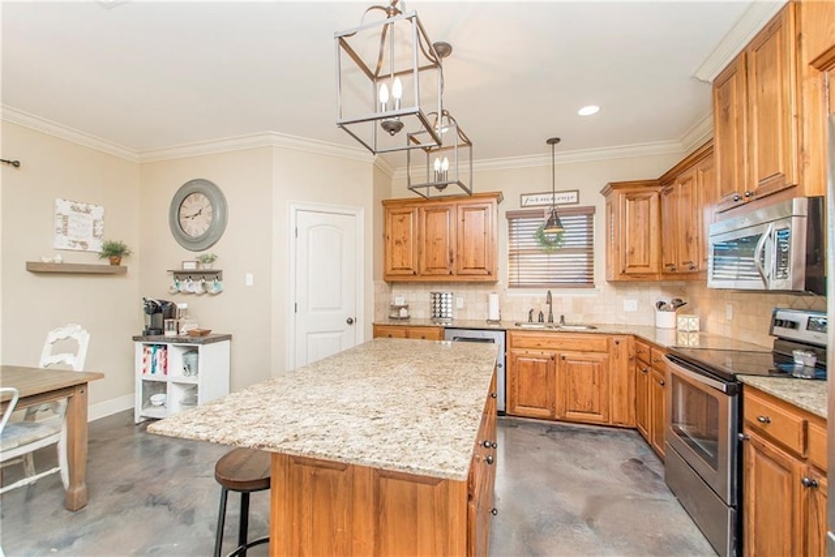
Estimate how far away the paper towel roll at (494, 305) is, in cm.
408.2
